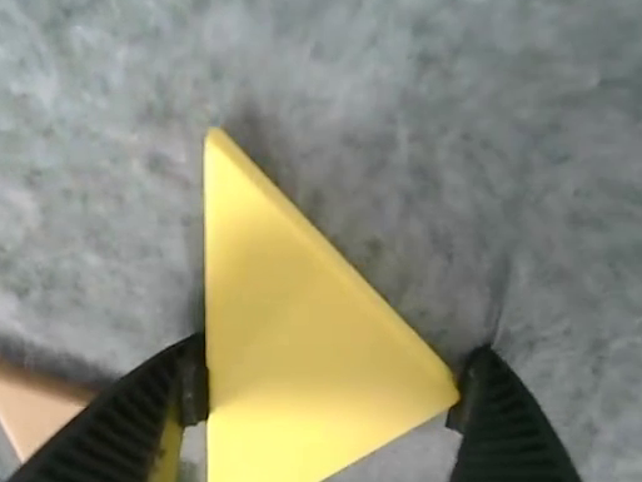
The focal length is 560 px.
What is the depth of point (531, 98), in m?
0.086
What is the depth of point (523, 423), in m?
0.094
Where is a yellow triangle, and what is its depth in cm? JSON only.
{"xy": [321, 376], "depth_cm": 11.0}
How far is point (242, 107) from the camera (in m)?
0.089
